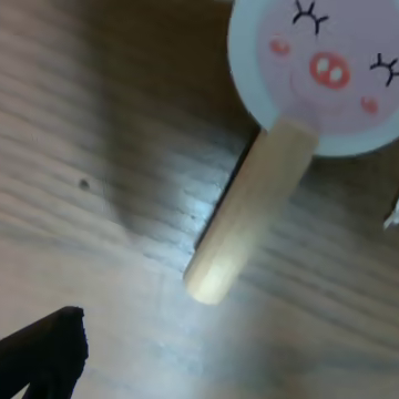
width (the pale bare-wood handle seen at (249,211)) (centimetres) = 1.4
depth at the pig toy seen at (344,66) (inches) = 3.1
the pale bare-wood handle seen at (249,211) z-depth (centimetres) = 9.3
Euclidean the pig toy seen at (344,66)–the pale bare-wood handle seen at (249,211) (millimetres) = 41
